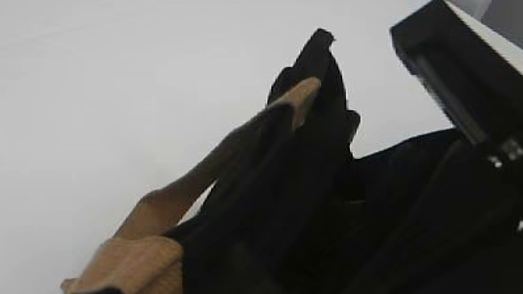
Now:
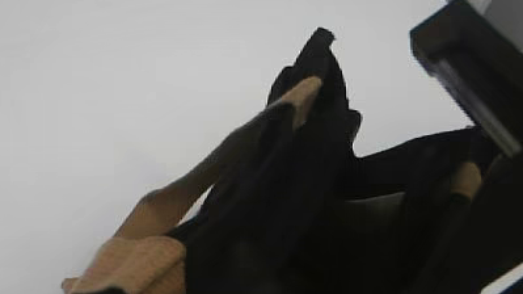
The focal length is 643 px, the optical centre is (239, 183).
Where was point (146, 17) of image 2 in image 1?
[146, 17]
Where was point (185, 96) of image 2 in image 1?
[185, 96]
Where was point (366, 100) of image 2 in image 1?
[364, 102]
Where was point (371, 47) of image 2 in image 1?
[372, 48]
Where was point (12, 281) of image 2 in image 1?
[11, 282]
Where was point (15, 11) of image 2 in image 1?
[15, 10]
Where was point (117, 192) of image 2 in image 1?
[117, 192]
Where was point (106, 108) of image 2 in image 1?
[106, 108]
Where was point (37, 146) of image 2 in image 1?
[37, 146]
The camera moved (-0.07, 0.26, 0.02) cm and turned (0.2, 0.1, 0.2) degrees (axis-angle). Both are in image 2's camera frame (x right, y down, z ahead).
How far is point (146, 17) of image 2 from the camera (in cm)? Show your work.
Match in image 1: (146, 17)
Lens distortion: small
Corrected for the turn = (146, 17) rotated by (-0.2, -0.1, -0.2) degrees = (144, 20)
Disparity in y = 20 - 17 = 3 px, too small to triangulate
Depth ≈ 63.9 cm
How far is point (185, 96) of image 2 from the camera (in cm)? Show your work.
Match in image 1: (185, 96)
Lens distortion: small
Corrected for the turn = (185, 96) rotated by (-0.2, -0.1, -0.2) degrees = (184, 98)
Disparity in y = 98 - 96 = 2 px, too small to triangulate
Depth ≈ 56.7 cm
